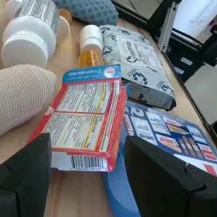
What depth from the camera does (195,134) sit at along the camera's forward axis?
0.336 metres

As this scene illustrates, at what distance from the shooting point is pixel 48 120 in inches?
8.28

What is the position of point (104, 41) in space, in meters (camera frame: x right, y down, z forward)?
(-0.009, -0.121, 0.427)

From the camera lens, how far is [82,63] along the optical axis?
1.139ft

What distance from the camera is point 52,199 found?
0.656 feet

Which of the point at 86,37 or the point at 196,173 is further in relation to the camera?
the point at 86,37

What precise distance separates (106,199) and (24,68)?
15.0cm

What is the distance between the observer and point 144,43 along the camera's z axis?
487mm

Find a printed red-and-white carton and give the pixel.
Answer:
(82,115)

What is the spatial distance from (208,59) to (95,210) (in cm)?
88.1

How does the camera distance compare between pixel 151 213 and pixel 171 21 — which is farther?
pixel 171 21

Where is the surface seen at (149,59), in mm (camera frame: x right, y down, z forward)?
(70, -85, 426)

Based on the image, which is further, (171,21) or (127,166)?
(171,21)

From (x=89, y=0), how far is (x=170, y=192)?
503mm

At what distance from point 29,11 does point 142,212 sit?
0.258 meters

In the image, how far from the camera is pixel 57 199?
0.202 m

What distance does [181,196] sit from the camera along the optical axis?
67 millimetres

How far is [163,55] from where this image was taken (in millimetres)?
718
